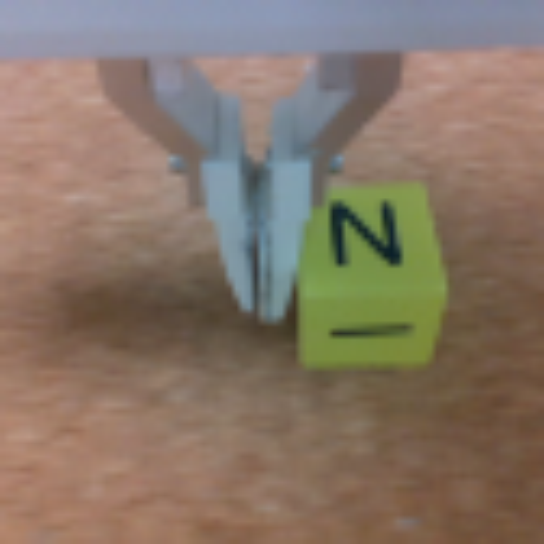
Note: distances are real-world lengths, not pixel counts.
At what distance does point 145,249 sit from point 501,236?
0.11 m

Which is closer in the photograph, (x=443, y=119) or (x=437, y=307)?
(x=437, y=307)

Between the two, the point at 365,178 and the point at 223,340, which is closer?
the point at 223,340

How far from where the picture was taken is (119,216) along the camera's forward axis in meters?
0.21

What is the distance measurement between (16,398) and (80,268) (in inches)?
1.68

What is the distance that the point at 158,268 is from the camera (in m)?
0.20

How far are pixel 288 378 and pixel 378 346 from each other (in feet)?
0.08

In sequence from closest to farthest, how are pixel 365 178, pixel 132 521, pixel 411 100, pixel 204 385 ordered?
pixel 132 521, pixel 204 385, pixel 365 178, pixel 411 100

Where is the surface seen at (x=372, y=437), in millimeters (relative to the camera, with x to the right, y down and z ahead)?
(23, 41, 171)

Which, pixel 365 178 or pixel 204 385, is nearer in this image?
pixel 204 385

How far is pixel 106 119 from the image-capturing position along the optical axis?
24.0cm

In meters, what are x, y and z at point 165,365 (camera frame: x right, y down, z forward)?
(-0.030, 0.025, 0.183)

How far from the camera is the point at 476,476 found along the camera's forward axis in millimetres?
165

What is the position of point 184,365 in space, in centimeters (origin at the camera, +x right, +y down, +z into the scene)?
(-2.5, 2.5, 18.3)

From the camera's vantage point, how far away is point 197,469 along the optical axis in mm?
166

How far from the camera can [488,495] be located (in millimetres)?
162

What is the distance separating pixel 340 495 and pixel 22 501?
0.246 ft

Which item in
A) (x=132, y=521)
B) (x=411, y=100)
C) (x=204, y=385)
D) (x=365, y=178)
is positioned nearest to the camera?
(x=132, y=521)

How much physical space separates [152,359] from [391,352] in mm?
64

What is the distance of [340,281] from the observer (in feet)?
0.57

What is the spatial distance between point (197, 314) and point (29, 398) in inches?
1.93

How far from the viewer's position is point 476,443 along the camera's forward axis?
170 mm

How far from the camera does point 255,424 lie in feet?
0.57
